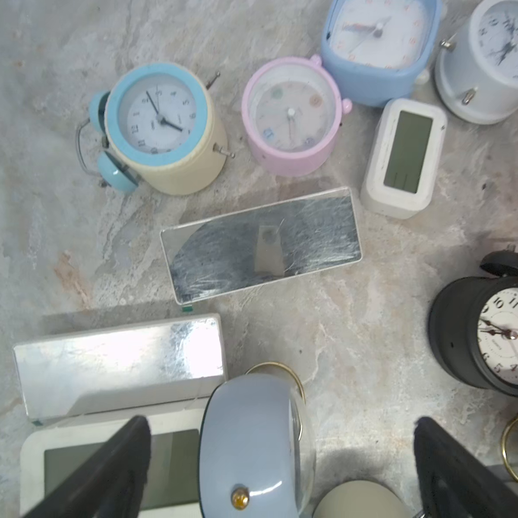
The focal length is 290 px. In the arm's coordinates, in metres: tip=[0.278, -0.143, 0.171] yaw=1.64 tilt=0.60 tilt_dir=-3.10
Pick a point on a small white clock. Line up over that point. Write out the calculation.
Small white clock: at (402, 171)
Going straight down, the gripper lands at: (284, 351)
Error right in the picture ≈ 0.097 m
Error up in the picture ≈ 0.139 m
Picture right, in the arm's axes = (cos(yaw), sin(yaw)) = (cos(1.64), sin(1.64)) = (-0.069, 0.998)
Picture up, in the arm's axes = (-sin(yaw), cos(yaw)) = (-0.998, -0.069)
Move = error right × picture right + error up × picture up = 0.097 × (-0.069, 0.998) + 0.139 × (-0.998, -0.069) = (-0.145, 0.087) m
New position = tip + move = (0.278, -0.143) + (-0.145, 0.087) = (0.133, -0.056) m
Length of the move = √((-0.145)² + 0.087²) = 0.169 m
Lined up to begin with (within 0.02 m)? 0.169 ≥ 0.02, so no
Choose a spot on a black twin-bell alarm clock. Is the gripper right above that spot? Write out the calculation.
Black twin-bell alarm clock: at (502, 330)
Going straight down, the gripper lands at: (284, 351)
Error right in the picture ≈ 0.163 m
Error up in the picture ≈ 0.019 m
Picture right, in the arm's axes = (cos(yaw), sin(yaw)) = (cos(1.64), sin(1.64)) = (-0.069, 0.998)
Picture up, in the arm's axes = (-sin(yaw), cos(yaw)) = (-0.998, -0.069)
Move = error right × picture right + error up × picture up = 0.163 × (-0.069, 0.998) + 0.019 × (-0.998, -0.069) = (-0.030, 0.161) m
New position = tip + move = (0.278, -0.143) + (-0.030, 0.161) = (0.248, 0.018) m
Length of the move = √((-0.030)² + 0.161²) = 0.164 m
Lined up (within 0.02 m)? 0.164 ≥ 0.02, so no
